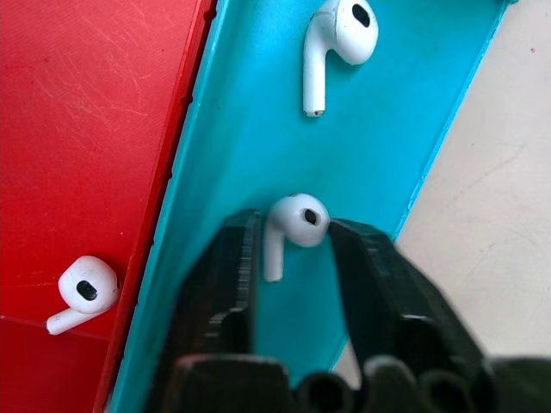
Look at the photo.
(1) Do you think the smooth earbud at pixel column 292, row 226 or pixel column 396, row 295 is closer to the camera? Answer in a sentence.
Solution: Comparing the smooth earbud at pixel column 292, row 226 and pixel column 396, row 295, the smaller distance from the camera belongs to pixel column 396, row 295.
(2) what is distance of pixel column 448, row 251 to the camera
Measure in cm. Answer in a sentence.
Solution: From where the picture was taken, pixel column 448, row 251 is about 12.6 cm away.
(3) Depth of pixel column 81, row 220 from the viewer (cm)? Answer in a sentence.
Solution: Pixel column 81, row 220 sits 10.5 cm from the camera.
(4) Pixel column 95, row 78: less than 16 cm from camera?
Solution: Yes.
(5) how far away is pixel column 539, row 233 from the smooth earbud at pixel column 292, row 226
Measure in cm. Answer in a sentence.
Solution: The smooth earbud at pixel column 292, row 226 and pixel column 539, row 233 are 10.3 cm apart.
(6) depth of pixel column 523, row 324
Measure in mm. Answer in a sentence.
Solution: Pixel column 523, row 324 lies at roughly 141 mm from the camera.
